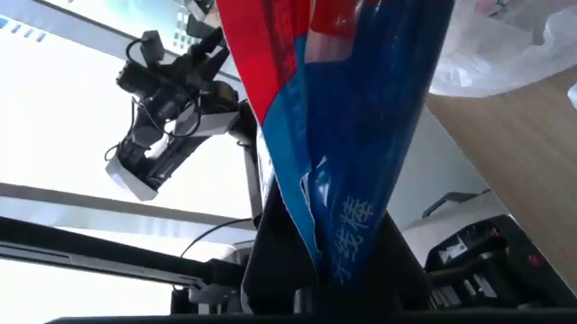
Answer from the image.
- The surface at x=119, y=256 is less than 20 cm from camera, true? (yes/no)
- no
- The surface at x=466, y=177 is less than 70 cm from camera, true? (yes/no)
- no
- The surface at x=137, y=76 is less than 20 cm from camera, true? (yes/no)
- no
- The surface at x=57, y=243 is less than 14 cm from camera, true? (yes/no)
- no
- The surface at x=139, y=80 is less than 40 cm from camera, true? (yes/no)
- no
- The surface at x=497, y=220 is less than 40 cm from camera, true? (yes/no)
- no
